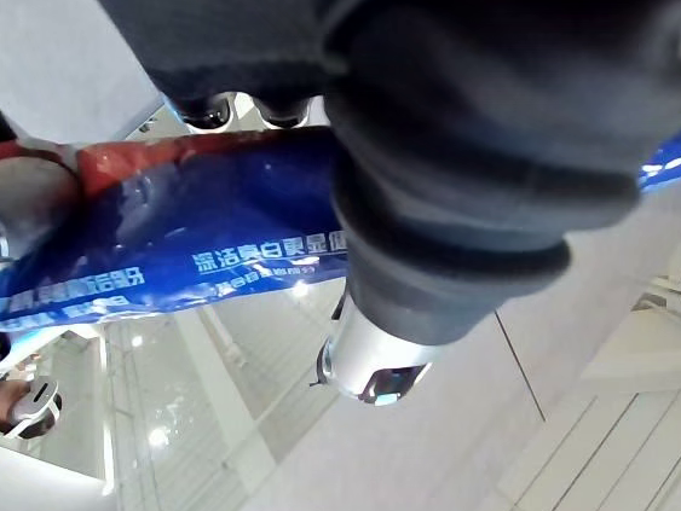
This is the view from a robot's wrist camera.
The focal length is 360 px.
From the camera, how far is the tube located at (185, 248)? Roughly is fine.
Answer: The tube located at (185, 248) appears at a camera distance of 12 centimetres.
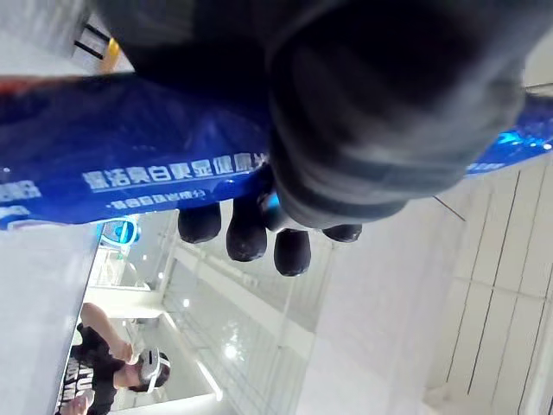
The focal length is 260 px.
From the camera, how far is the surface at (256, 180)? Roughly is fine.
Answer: The surface at (256, 180) appears at a camera distance of 9 centimetres.
